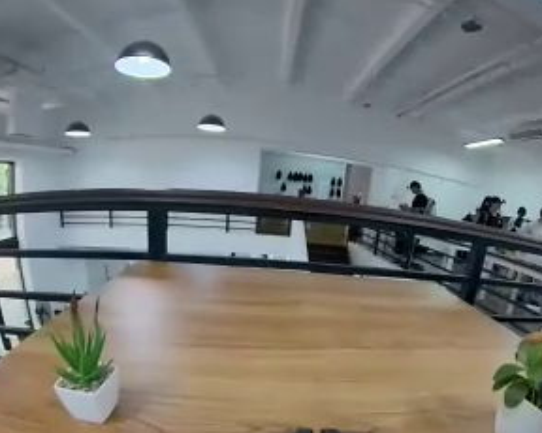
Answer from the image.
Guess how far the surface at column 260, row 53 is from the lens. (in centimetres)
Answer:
~457.5cm
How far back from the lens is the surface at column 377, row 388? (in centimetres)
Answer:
~30.5cm
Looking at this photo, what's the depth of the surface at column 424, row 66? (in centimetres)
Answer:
~401.2cm
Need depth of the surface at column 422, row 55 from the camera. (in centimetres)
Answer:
~376.9cm
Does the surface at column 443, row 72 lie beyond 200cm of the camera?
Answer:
yes
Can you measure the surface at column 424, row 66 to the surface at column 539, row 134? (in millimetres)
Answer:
~2350mm
